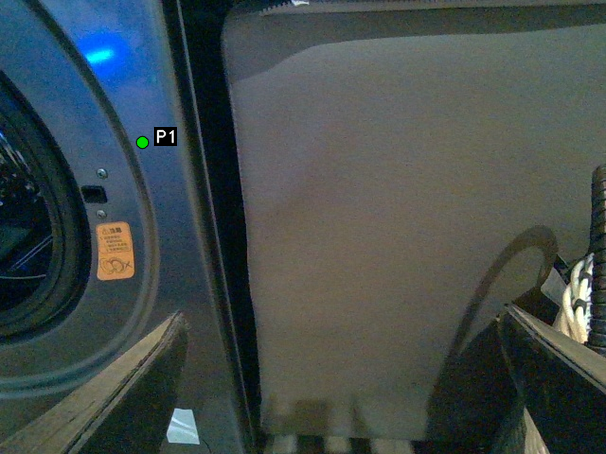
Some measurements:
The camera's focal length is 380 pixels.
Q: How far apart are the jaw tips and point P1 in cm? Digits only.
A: 24.5
